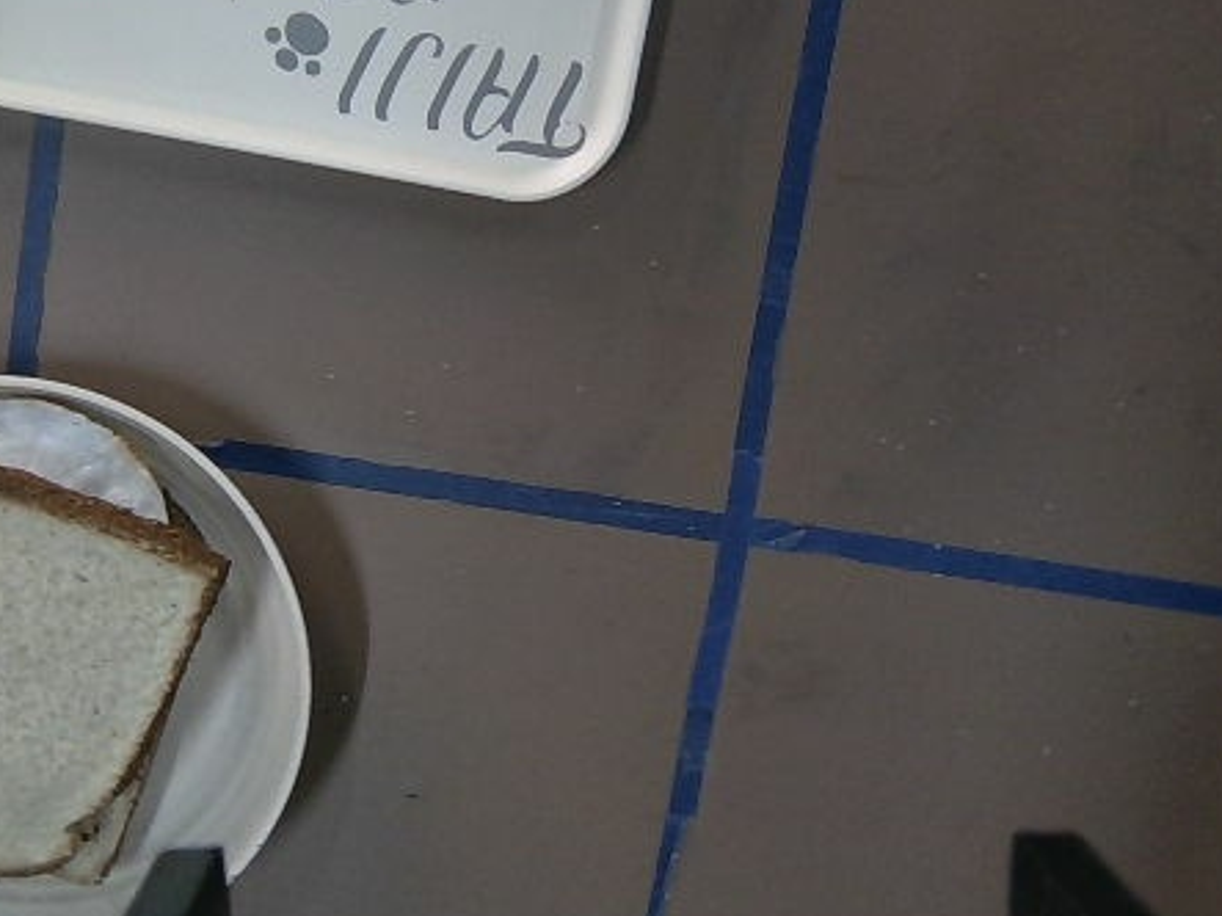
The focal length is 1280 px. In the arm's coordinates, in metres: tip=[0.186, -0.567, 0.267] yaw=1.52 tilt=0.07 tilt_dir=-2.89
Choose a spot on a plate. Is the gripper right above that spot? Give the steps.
Plate: pixel (238, 724)
Spot straight below the gripper: (570, 537)
Offset right in the picture ≈ -0.113 m
Offset up in the picture ≈ -0.061 m
Picture right, in the arm's axes = (cos(yaw), sin(yaw)) = (cos(1.52), sin(1.52)) = (0.051, 0.999)
Picture up, in the arm's axes = (-sin(yaw), cos(yaw)) = (-0.999, 0.051)
Move = offset right × picture right + offset up × picture up = -0.113 × (0.051, 0.999) + (-0.061) × (-0.999, 0.051) = (0.055, -0.116) m
Target = tip + move = (0.186, -0.567) + (0.055, -0.116) = (0.241, -0.683) m
Length of the move = √(0.055² + (-0.116)²) = 0.128 m
Lined up (within 0.02 m)? 0.128 ≥ 0.02, so no
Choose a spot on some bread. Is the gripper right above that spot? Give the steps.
Bread: pixel (17, 624)
Spot straight below the gripper: (570, 537)
Offset right in the picture ≈ -0.170 m
Offset up in the picture ≈ -0.017 m
Picture right, in the arm's axes = (cos(yaw), sin(yaw)) = (cos(1.52), sin(1.52)) = (0.051, 0.999)
Picture up, in the arm's axes = (-sin(yaw), cos(yaw)) = (-0.999, 0.051)
Move = offset right × picture right + offset up × picture up = -0.170 × (0.051, 0.999) + (-0.017) × (-0.999, 0.051) = (0.008, -0.171) m
Target = tip + move = (0.186, -0.567) + (0.008, -0.171) = (0.194, -0.738) m
Length of the move = √(0.008² + (-0.171)²) = 0.171 m
Lined up (within 0.02 m)? 0.171 ≥ 0.02, so no
